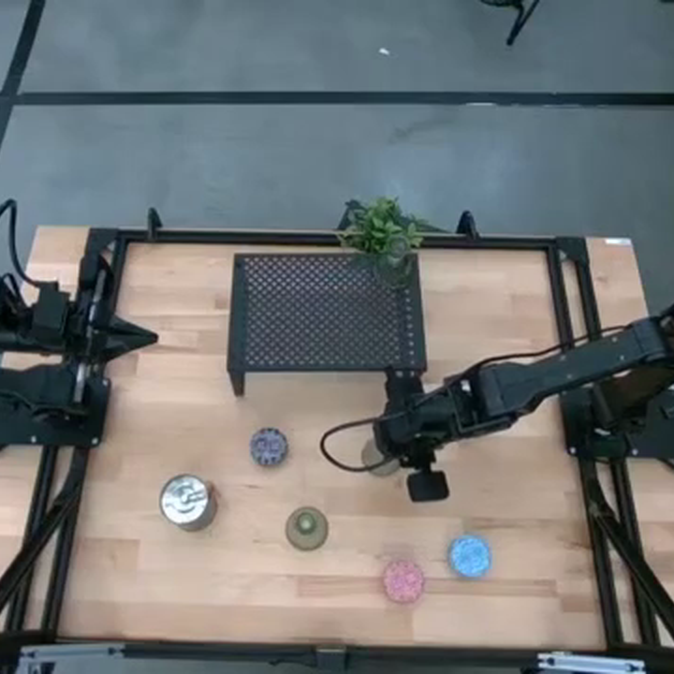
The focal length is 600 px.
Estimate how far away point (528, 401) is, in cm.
71.7
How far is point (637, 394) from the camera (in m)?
0.837
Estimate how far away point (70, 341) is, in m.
0.693
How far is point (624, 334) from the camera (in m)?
0.676
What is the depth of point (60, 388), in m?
0.666
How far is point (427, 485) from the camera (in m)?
0.839
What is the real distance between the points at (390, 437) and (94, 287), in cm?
43.5
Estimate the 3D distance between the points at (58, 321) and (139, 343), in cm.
9.9
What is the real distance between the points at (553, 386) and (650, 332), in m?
0.120
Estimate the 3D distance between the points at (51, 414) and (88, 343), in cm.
28.4
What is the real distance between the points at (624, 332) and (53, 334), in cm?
63.9
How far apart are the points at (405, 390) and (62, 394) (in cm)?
47.7
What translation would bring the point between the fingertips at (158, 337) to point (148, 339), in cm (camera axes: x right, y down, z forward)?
-0.9, 0.2, -0.8
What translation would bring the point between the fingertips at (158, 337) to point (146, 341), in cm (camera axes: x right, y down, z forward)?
-1.1, 0.4, -0.9
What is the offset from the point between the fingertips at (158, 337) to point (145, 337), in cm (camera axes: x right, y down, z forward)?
-1.3, 0.0, -0.8
